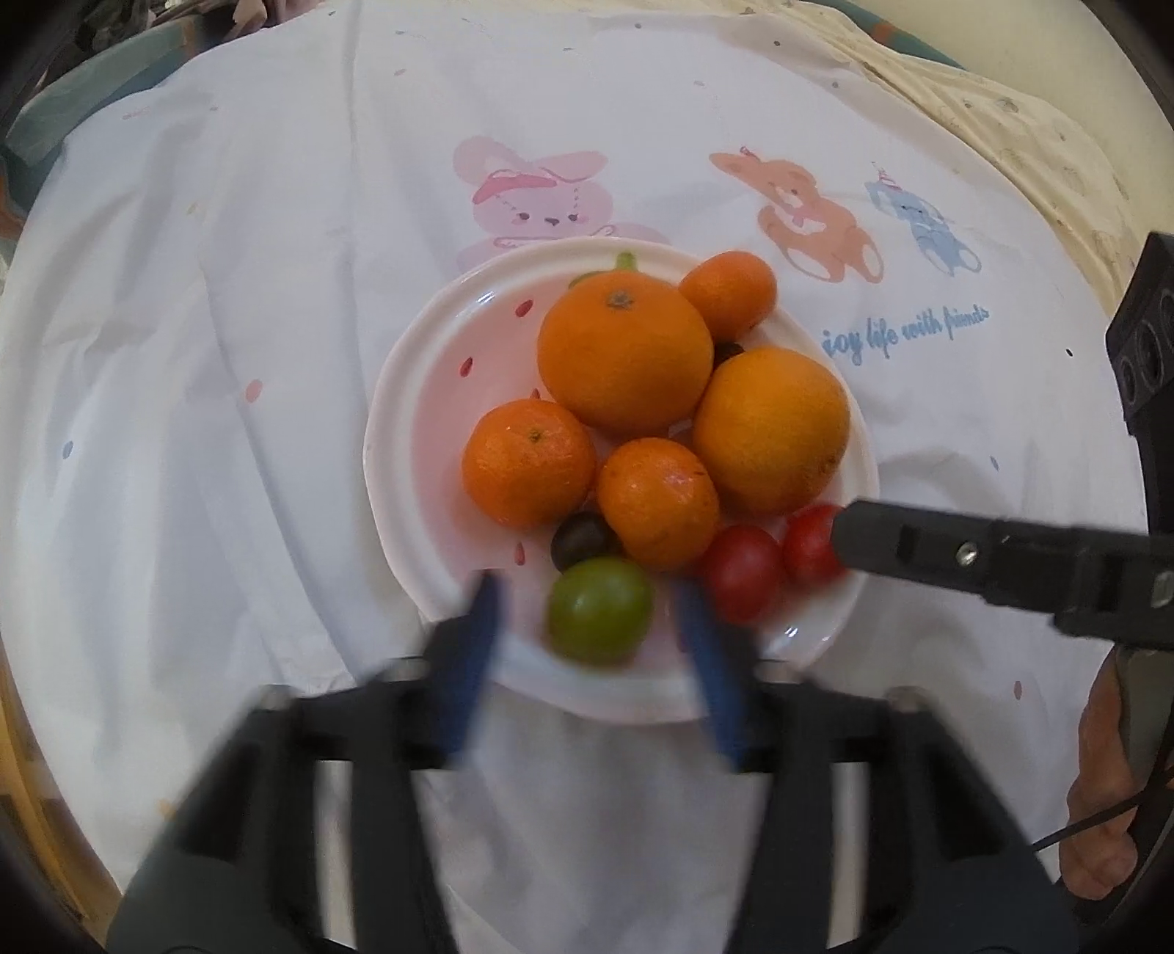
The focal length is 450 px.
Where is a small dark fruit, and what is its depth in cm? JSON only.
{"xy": [582, 539], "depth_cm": 14.3}
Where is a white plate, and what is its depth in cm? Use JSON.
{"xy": [412, 410], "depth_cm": 15.1}
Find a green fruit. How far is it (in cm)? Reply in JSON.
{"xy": [599, 621], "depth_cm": 12.7}
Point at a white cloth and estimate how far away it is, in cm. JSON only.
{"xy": [219, 293], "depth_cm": 15.6}
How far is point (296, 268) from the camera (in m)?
0.170
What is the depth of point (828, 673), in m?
0.150
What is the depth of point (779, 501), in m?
0.147
